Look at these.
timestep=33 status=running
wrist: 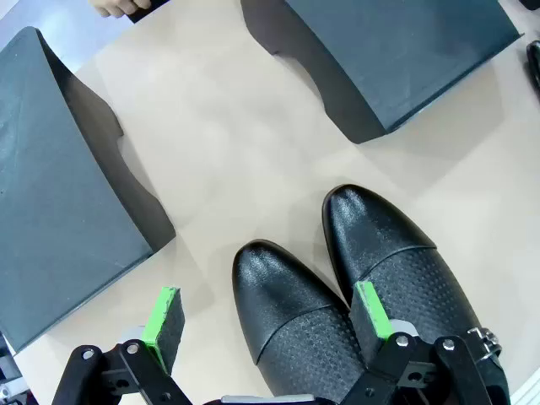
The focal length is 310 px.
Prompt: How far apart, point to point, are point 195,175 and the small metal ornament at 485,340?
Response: ~10.6 inches

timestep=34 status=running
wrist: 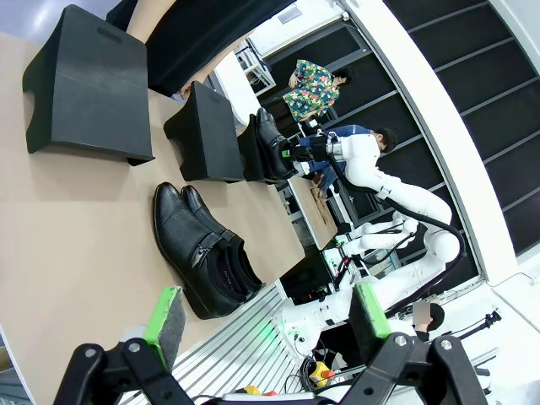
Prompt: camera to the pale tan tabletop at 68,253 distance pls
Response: ~13.4 inches

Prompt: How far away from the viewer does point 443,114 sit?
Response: ~160.7 inches

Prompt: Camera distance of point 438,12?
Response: ~148.2 inches

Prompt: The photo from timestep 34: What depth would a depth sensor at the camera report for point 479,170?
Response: ~157.3 inches

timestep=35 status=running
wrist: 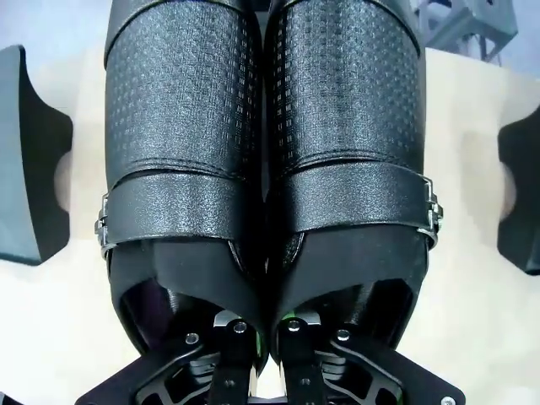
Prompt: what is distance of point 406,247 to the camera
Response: ~3.8 inches

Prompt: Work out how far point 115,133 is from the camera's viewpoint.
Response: ~4.0 inches

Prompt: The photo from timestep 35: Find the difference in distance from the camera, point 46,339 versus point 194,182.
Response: ~9.8 inches

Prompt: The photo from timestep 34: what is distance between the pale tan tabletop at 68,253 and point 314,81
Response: ~123.8 inches

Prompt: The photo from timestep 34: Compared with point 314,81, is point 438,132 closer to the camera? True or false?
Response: False

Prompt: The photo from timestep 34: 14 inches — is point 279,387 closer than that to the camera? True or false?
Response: False

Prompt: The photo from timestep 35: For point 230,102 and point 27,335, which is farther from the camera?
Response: Point 27,335

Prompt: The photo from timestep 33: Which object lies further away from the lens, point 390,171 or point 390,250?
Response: Point 390,171

